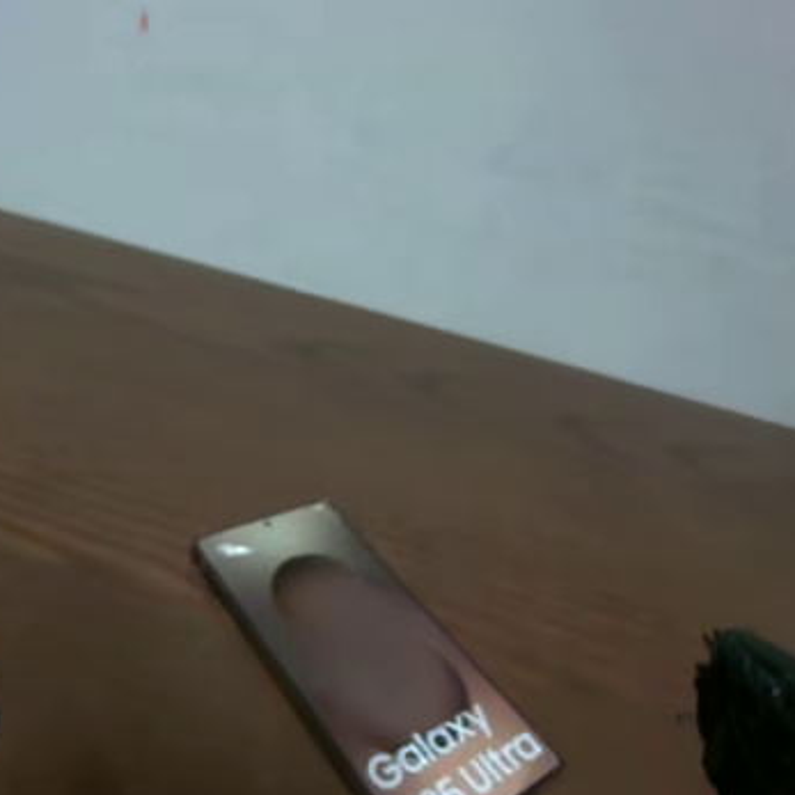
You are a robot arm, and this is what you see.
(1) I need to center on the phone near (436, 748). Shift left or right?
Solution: In this image, the phone near (436, 748) sits on the gripper's right.
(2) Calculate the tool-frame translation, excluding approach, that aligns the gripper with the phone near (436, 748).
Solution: Aligning the claw with the phone near (436, 748) in the gripper's own frame takes 1.4 inches to the right and 6.2 inches down.
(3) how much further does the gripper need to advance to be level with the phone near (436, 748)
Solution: The remaining forward travel before the fingers are even with the phone near (436, 748) is 4.7 inches.
